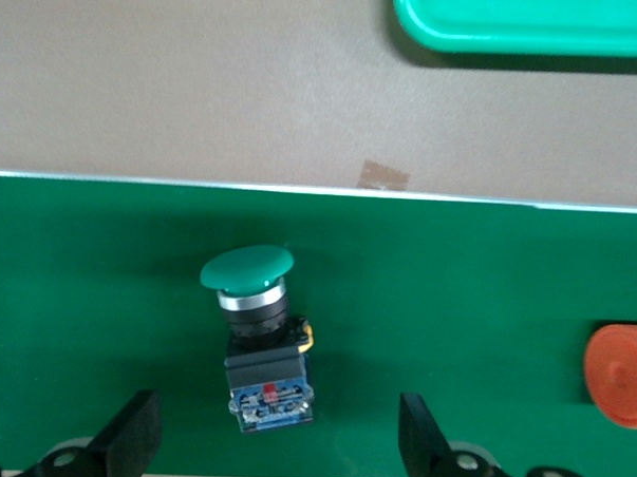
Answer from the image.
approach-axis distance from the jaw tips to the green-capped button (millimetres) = 16
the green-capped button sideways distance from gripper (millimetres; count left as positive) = 18
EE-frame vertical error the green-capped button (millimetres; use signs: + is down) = -51
